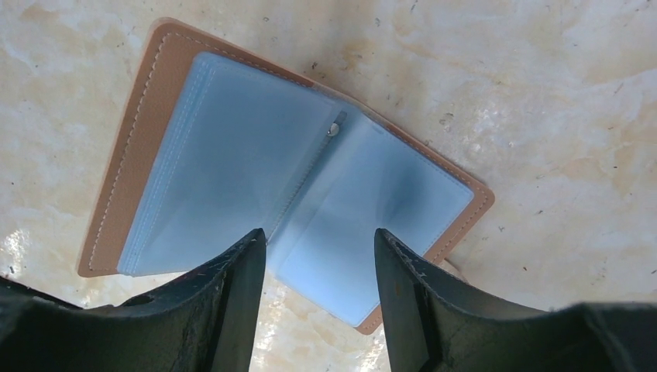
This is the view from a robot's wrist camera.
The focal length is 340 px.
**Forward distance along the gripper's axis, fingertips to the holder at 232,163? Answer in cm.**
0.7 centimeters from the fingertips.

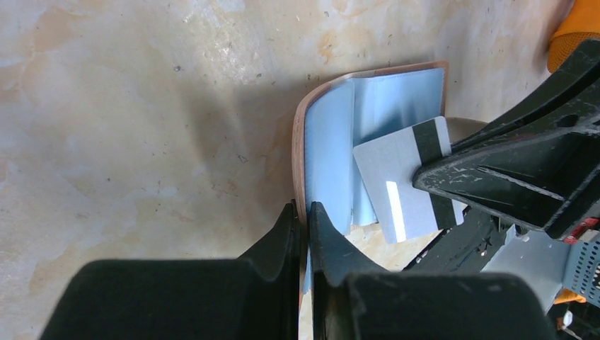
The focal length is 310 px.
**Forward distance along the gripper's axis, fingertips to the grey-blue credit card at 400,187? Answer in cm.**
3.2 centimeters from the fingertips.

